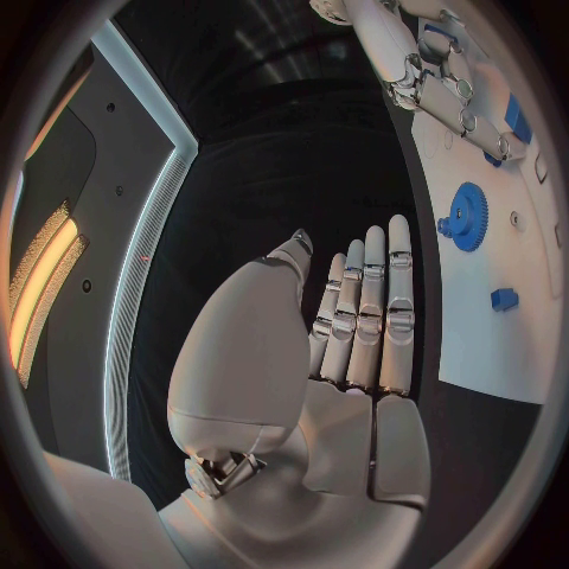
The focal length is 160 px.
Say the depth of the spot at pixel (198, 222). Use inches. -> It's roughly 36.1 inches from the lens.
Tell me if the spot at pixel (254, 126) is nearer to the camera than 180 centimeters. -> yes
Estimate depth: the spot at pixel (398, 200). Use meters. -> 0.546 meters.
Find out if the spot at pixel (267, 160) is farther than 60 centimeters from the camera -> yes
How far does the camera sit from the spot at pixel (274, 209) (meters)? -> Depth: 0.734 meters.
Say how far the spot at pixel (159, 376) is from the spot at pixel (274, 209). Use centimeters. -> Estimated: 95.8 centimeters.
